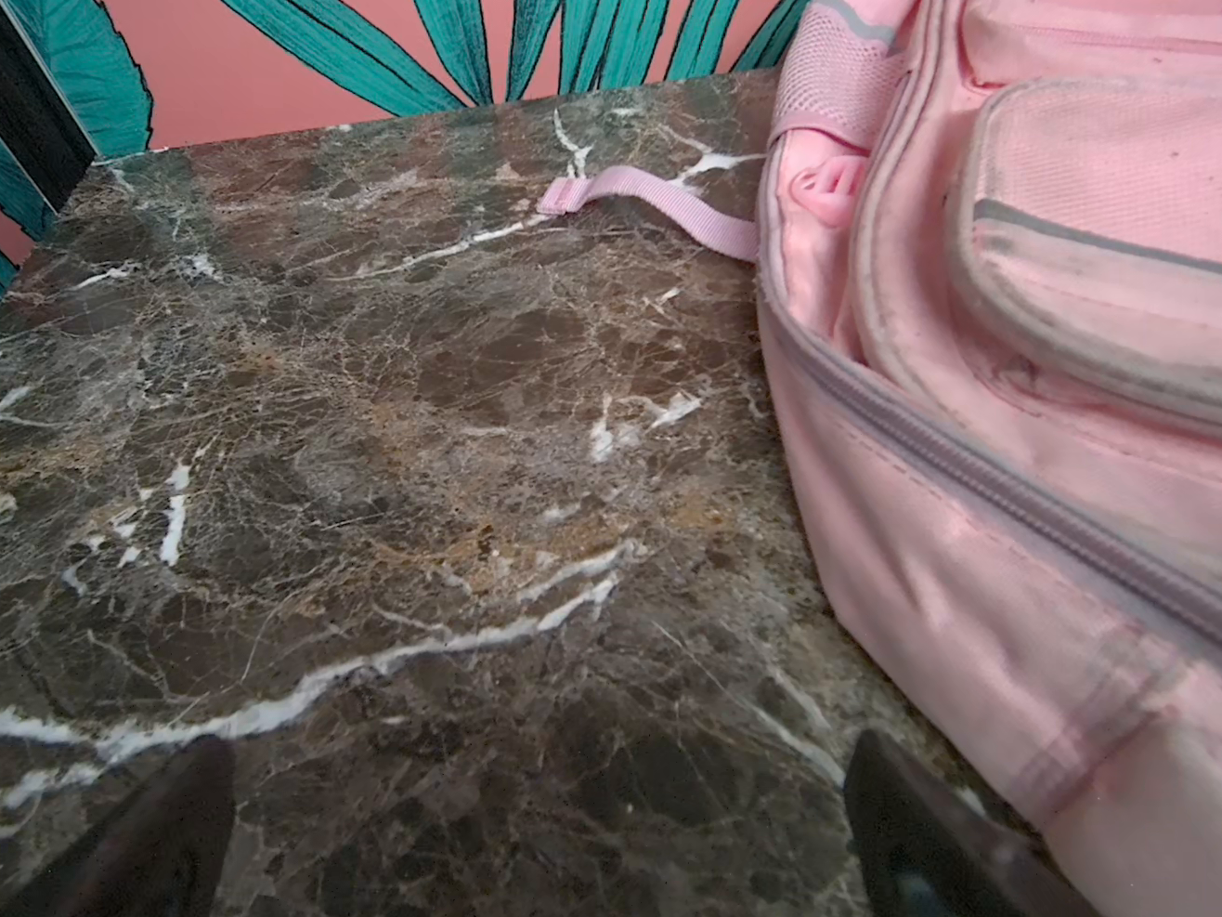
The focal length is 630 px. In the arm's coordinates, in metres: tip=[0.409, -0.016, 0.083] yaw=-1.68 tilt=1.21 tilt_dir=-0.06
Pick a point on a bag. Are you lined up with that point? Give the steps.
Bag: pixel (1098, 239)
Going straight down, the gripper lands at: (562, 855)
Gap right in the picture ~ 0.150 m
Gap up in the picture ~ 0.114 m
Picture right, in the arm's axes = (cos(yaw), sin(yaw)) = (cos(-1.68), sin(-1.68)) = (-0.109, -0.994)
Picture up, in the arm's axes = (-sin(yaw), cos(yaw)) = (0.994, -0.109)
Move = gap right * picture right + gap up * picture up = 0.150 * (-0.109, -0.994) + 0.114 * (0.994, -0.109) = (0.097, -0.162) m
New position = tip + move = (0.409, -0.016) + (0.097, -0.162) = (0.506, -0.178) m
Distance to move = sqrt(0.097**2 + (-0.162)**2) = 0.189 m
Lined up (within 0.02 m)? 0.189 >= 0.02, so no
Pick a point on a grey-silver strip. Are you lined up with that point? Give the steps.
Grey-silver strip: pixel (993, 208)
Going straight down, the gripper lands at: (562, 855)
Gap right in the picture ~ 0.131 m
Gap up in the picture ~ 0.130 m
Picture right, in the arm's axes = (cos(yaw), sin(yaw)) = (cos(-1.68), sin(-1.68)) = (-0.109, -0.994)
Picture up, in the arm's axes = (-sin(yaw), cos(yaw)) = (0.994, -0.109)
Move = gap right * picture right + gap up * picture up = 0.131 * (-0.109, -0.994) + 0.130 * (0.994, -0.109) = (0.115, -0.144) m
New position = tip + move = (0.409, -0.016) + (0.115, -0.144) = (0.524, -0.160) m
Distance to move = sqrt(0.115**2 + (-0.144)**2) = 0.184 m
Lined up (within 0.02 m)? 0.184 >= 0.02, so no
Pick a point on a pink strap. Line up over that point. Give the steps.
Pink strap: pixel (721, 231)
Going straight down, the gripper lands at: (562, 855)
Gap right in the picture ~ 0.077 m
Gap up in the picture ~ 0.208 m
Picture right, in the arm's axes = (cos(yaw), sin(yaw)) = (cos(-1.68), sin(-1.68)) = (-0.109, -0.994)
Picture up, in the arm's axes = (-sin(yaw), cos(yaw)) = (0.994, -0.109)
Move = gap right * picture right + gap up * picture up = 0.077 * (-0.109, -0.994) + 0.208 * (0.994, -0.109) = (0.198, -0.099) m
New position = tip + move = (0.409, -0.016) + (0.198, -0.099) = (0.607, -0.115) m
Distance to move = sqrt(0.198**2 + (-0.099)**2) = 0.221 m
Lined up before moving (within 0.02 m)? 0.221 >= 0.02, so no
